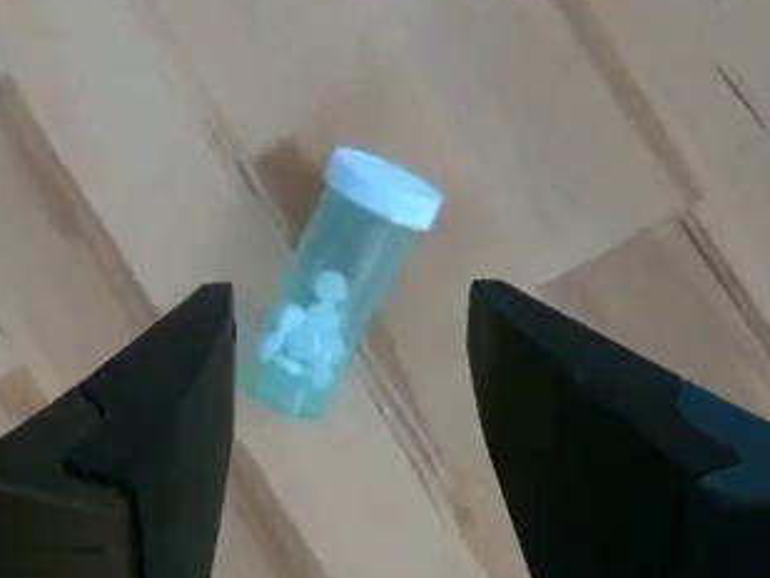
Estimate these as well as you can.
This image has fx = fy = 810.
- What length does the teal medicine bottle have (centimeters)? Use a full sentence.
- In the real world, the longest dimension of the teal medicine bottle is about 6.8 centimetres.
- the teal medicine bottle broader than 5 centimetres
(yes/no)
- No
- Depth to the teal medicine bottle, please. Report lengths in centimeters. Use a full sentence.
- The teal medicine bottle is at a depth of 19.4 centimetres.
